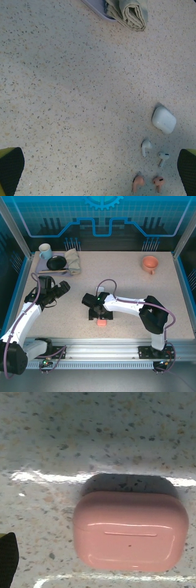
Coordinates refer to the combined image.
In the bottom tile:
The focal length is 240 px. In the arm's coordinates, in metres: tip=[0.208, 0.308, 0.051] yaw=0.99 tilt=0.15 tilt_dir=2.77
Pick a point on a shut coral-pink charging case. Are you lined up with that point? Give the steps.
Shut coral-pink charging case: pixel (130, 531)
Where the gripper would land: (118, 513)
Gap right in the image ≈ 0.006 m
Gap up in the image ≈ -0.009 m
Image right, in the arm's axes = (cos(yaw), sin(yaw)) = (cos(0.99), sin(0.99)) = (0.549, 0.836)
Image up, in the arm's axes = (-sin(yaw), cos(yaw)) = (-0.836, 0.549)
Move = gap right * image right + gap up * image up = 0.006 * (0.549, 0.836) + (-0.009) * (-0.836, 0.549) = (0.011, 0.000) m
Goal = tip + move = (0.208, 0.308) + (0.011, 0.000) = (0.219, 0.308) m
Distance to move = sqrt(0.011^2 + 0.000^2) = 0.011 m
Lined up (within 0.02 m)? 0.011 < 0.02, so yes
